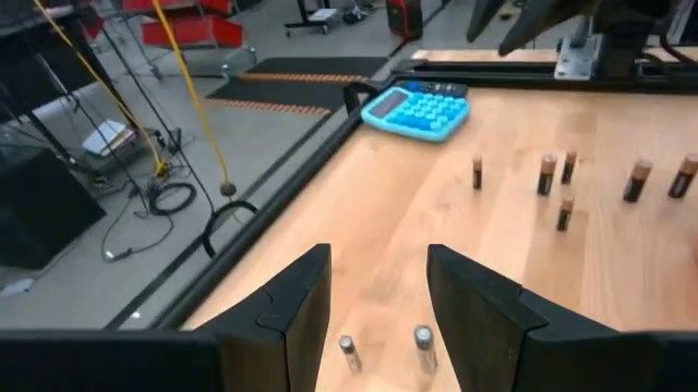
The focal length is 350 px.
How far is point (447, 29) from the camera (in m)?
3.377
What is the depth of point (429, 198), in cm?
44.7
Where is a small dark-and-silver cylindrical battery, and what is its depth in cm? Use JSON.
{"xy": [347, 346], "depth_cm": 27.7}
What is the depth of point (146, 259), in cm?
177.0
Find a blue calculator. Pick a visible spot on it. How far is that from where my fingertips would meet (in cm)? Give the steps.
Where the fingertips would meet: at (384, 261), depth ≈ 11.0 cm
Blue calculator: at (420, 110), depth ≈ 56.8 cm
Forward = object depth − fingertip depth = 56.8 − 11.0 = 45.8 cm
Right of the fingertips ≈ 10.0 cm
Down from the fingertips ≈ -16.3 cm
Distance = √(forward² + right² + down²) = √(45.8² + 10.0² + (-16.3)²) = 49.6 cm
